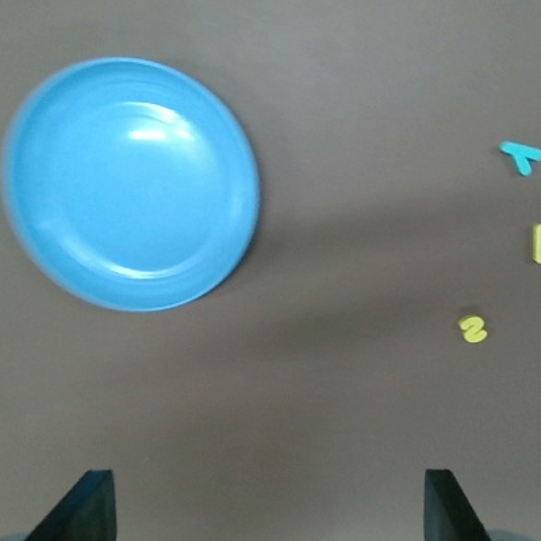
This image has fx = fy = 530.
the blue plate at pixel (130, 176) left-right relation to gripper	left
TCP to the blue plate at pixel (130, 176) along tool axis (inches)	10.8
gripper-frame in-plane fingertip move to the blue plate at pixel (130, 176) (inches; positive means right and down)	[-5.2, -4.9]
